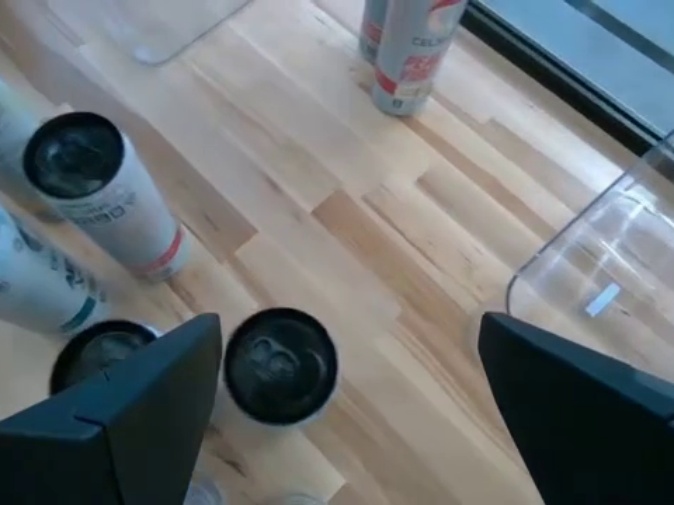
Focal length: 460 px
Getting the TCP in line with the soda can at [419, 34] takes 70 millimeters to the right and 90 millimeters up.
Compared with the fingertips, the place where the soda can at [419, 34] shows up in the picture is higher.
